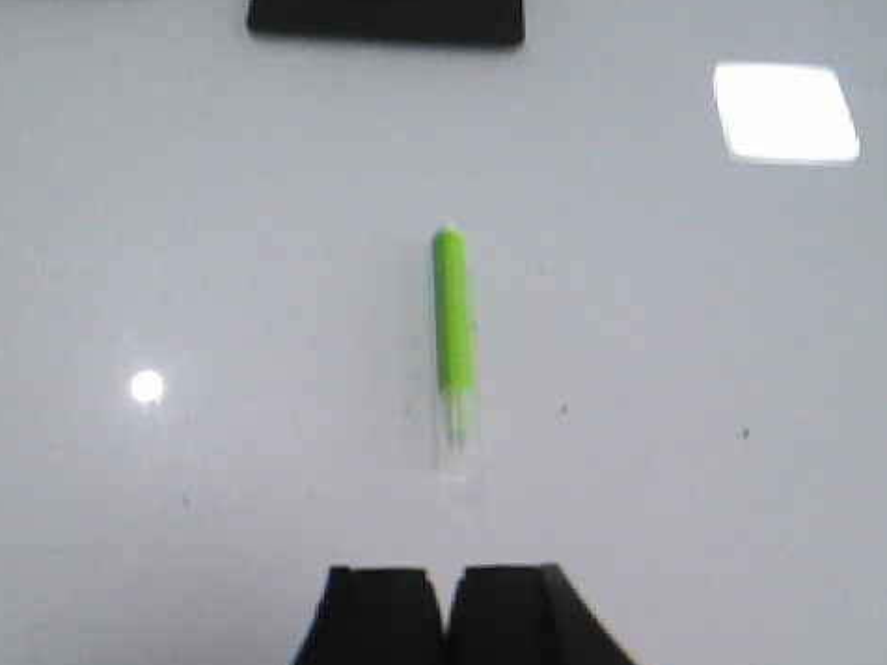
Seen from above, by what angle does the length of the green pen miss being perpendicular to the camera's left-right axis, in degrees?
6
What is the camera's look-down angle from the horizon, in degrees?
55
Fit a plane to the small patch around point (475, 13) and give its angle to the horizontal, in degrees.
1
